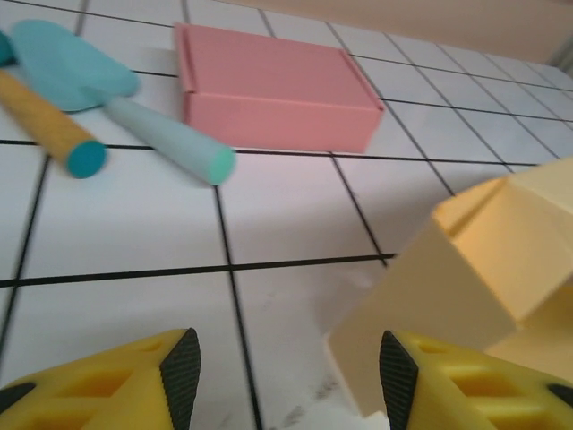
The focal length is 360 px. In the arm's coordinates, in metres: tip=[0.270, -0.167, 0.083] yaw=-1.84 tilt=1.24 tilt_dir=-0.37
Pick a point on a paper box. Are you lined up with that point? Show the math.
Paper box: pixel (480, 281)
Spot straight below the gripper: (238, 421)
Offset right in the picture ≈ 0.054 m
Offset up in the picture ≈ 0.018 m
Picture right, in the arm's axes = (cos(yaw), sin(yaw)) = (cos(-1.84), sin(-1.84)) = (-0.266, -0.964)
Picture up, in the arm's axes = (-sin(yaw), cos(yaw)) = (0.964, -0.266)
Move = offset right * picture right + offset up * picture up = 0.054 * (-0.266, -0.964) + 0.018 * (0.964, -0.266) = (0.003, -0.057) m
Target = tip + move = (0.270, -0.167) + (0.003, -0.057) = (0.273, -0.224) m
Distance to move = sqrt(0.003^2 + (-0.057)^2) = 0.057 m
Lined up (within 0.02 m)? 0.057 >= 0.02, so no
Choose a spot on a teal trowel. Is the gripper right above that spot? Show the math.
Teal trowel: pixel (64, 69)
Spot straight below the gripper: (238, 421)
Offset right in the picture ≈ -0.150 m
Offset up in the picture ≈ 0.212 m
Picture right, in the arm's axes = (cos(yaw), sin(yaw)) = (cos(-1.84), sin(-1.84)) = (-0.266, -0.964)
Picture up, in the arm's axes = (-sin(yaw), cos(yaw)) = (0.964, -0.266)
Move = offset right * picture right + offset up * picture up = -0.150 * (-0.266, -0.964) + 0.212 * (0.964, -0.266) = (0.244, 0.088) m
Target = tip + move = (0.270, -0.167) + (0.244, 0.088) = (0.514, -0.079) m
Distance to move = sqrt(0.244^2 + 0.088^2) = 0.259 m
Lined up (within 0.02 m)? 0.259 >= 0.02, so no
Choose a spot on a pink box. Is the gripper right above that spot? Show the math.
Pink box: pixel (260, 91)
Spot straight below the gripper: (238, 421)
Offset right in the picture ≈ -0.011 m, after correcting for the viewing angle (in raw pixels, the point is right of the landing spot)
Offset up in the picture ≈ 0.195 m
Picture right, in the arm's axes = (cos(yaw), sin(yaw)) = (cos(-1.84), sin(-1.84)) = (-0.266, -0.964)
Picture up, in the arm's axes = (-sin(yaw), cos(yaw)) = (0.964, -0.266)
Move = offset right * picture right + offset up * picture up = -0.011 * (-0.266, -0.964) + 0.195 * (0.964, -0.266) = (0.191, -0.041) m
Target = tip + move = (0.270, -0.167) + (0.191, -0.041) = (0.461, -0.208) m
Distance to move = sqrt(0.191^2 + (-0.041)^2) = 0.195 m
Lined up (within 0.02 m)? 0.195 >= 0.02, so no
